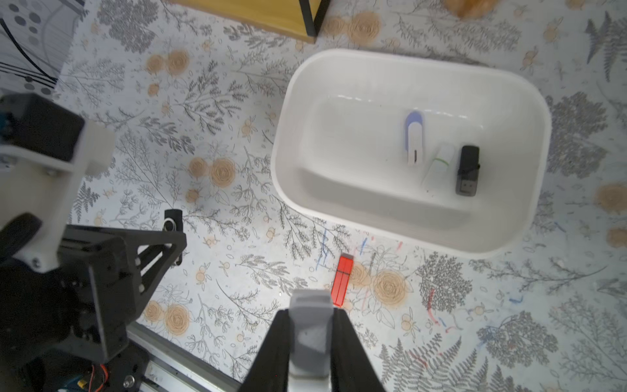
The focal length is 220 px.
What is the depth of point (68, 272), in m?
0.133
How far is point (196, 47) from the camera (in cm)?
33.6
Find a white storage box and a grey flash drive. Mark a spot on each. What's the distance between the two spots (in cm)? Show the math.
White storage box: at (380, 200), depth ≈ 27.2 cm
Grey flash drive: at (311, 333), depth ≈ 8.5 cm
Difference in the image plane ≈ 9.7 cm
Depth difference = 27.2 - 8.5 = 18.7 cm
Total distance = √(difference in the image plane² + depth difference²) = √(9.7² + 18.7²) = 21.1 cm
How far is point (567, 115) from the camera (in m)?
0.248
